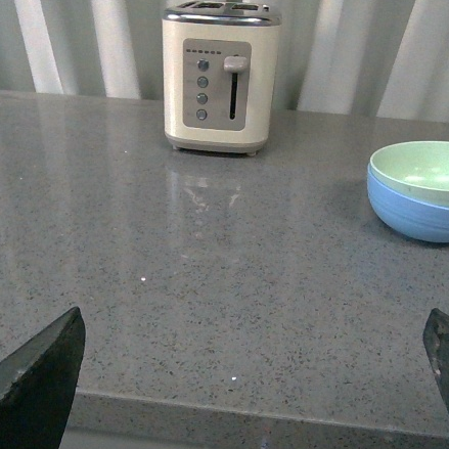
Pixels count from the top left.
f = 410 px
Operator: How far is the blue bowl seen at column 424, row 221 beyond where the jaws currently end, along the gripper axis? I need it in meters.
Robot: 0.248 meters
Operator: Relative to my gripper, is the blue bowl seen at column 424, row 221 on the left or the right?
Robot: right
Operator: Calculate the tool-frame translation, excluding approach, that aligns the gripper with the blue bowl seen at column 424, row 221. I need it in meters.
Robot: 0.184 meters right, 0.102 meters down
